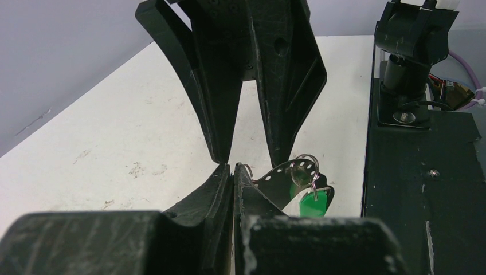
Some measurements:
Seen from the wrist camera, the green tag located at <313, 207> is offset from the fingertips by 0.06 metres to the right.
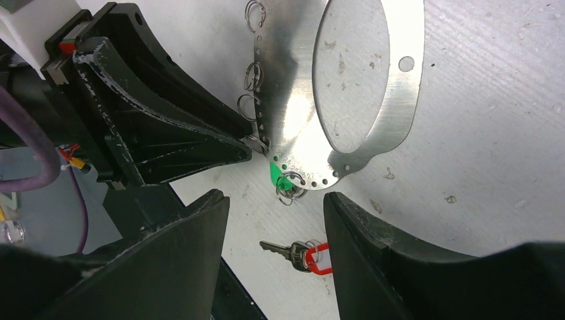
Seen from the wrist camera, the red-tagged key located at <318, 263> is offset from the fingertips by 0.03 metres to the right.
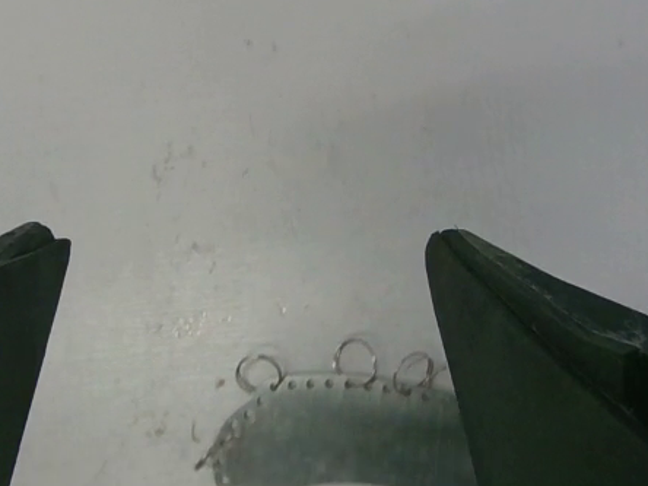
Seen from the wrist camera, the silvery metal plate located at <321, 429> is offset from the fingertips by 0.04 metres to the right.
